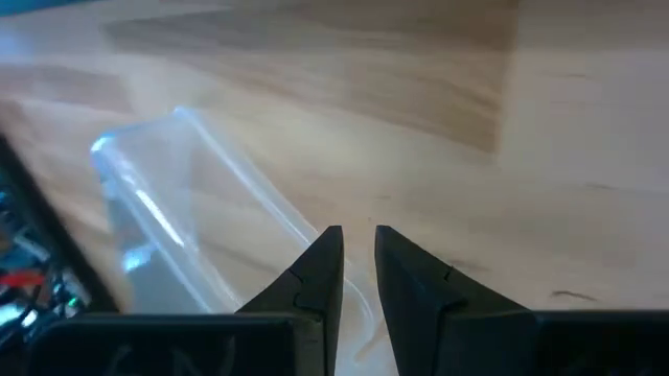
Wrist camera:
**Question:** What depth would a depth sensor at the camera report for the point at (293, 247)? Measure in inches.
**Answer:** The point at (293, 247) is at a depth of 7.0in.

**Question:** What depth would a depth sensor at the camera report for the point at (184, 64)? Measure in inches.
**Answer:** The point at (184, 64) is at a depth of 6.1in.

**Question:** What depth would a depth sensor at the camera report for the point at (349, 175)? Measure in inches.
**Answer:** The point at (349, 175) is at a depth of 5.2in.

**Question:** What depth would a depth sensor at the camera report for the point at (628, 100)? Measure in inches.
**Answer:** The point at (628, 100) is at a depth of 2.9in.

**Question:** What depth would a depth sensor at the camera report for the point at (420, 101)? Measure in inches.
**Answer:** The point at (420, 101) is at a depth of 3.9in.

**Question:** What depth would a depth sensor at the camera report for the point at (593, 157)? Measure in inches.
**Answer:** The point at (593, 157) is at a depth of 3.2in.

